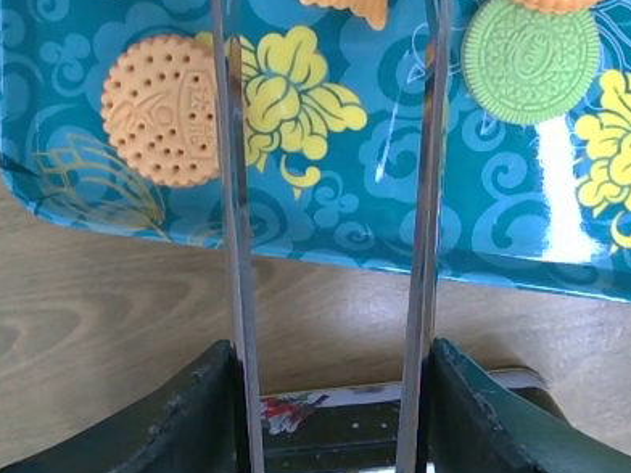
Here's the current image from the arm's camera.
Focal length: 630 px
Q1. Point 192,332 further away than point 504,436? True or false?
A1. True.

Q2. What depth does the camera see the teal tray located at 301,235 at in centimetres?
A2. 22.5

Q3. From where this photo was taken, how far away is point 572,15 in centimetres?
A3. 20.1

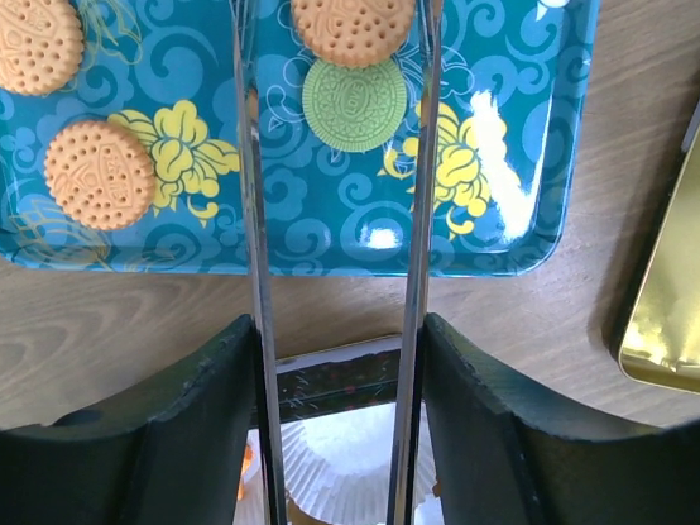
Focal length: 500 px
Q4. The teal tray located at 315,232 further away than the orange cookie located at 353,10? True or false?
A4. True.

Q5. What depth does the camera see the green cookie located at 354,104 at in centimetres?
A5. 20.8

Q6. From where this photo was taken, how far away is point 95,296 in centimetres?
A6. 24.8

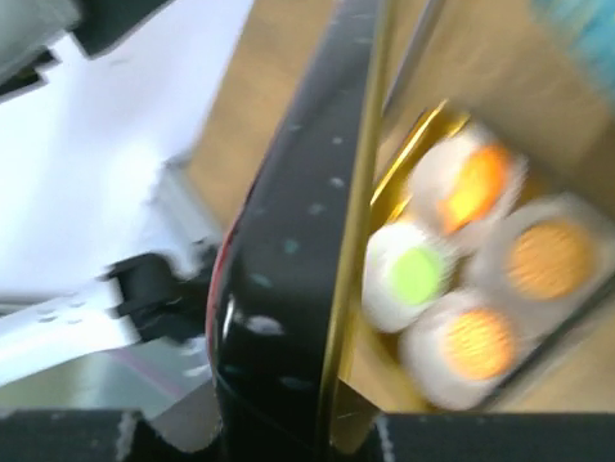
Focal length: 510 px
Q7. The lid located at 305,249 further away than point 25,101? True or false?
A7. False.

Q8. What depth does the camera see point 390,322 at in centimetres?
A8. 43.1

Q9. From where this photo was taken, how far away is point 396,37 in centimetres?
A9. 44.6

